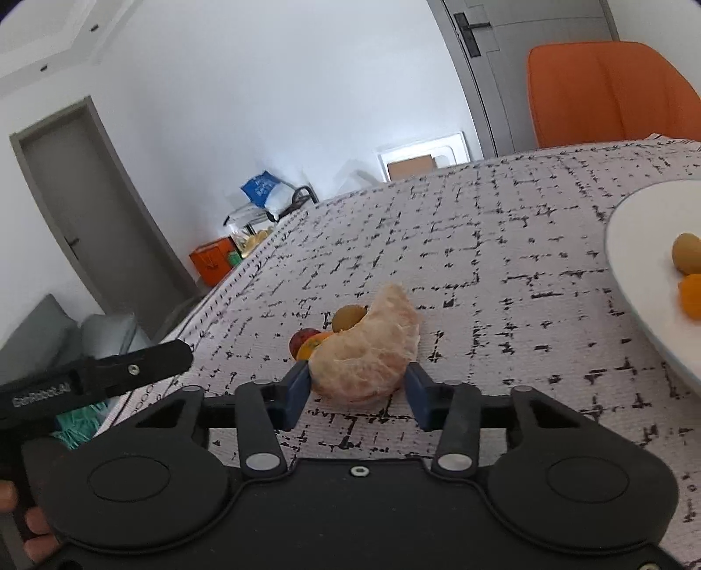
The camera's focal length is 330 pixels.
Would a gripper entering from the right border of the photo reach the white bowl at pixel x=635, y=245 sooner than one entering from the left border?

Yes.

Which vertical line of a 3x3 composition grid lies closer to the white bowl at pixel x=635, y=245: left or right?

Right.

